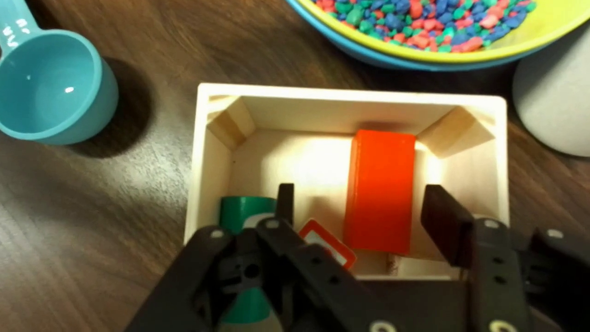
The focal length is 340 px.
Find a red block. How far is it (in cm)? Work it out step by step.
Location: (382, 188)
Edge pixels: (375, 250), (387, 132)
Span in the image = √((387 − 375)² + (250 − 132)²) = 119 px
Physical span ≈ 6.0 cm
Depth = focal length × physical span ÷ span in the image = 340 × 6.0 ÷ 119 = 17.1 cm
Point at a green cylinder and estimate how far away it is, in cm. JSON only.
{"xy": [246, 210], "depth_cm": 16.5}
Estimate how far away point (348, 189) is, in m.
0.189
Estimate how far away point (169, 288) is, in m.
0.090
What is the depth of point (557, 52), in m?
0.167
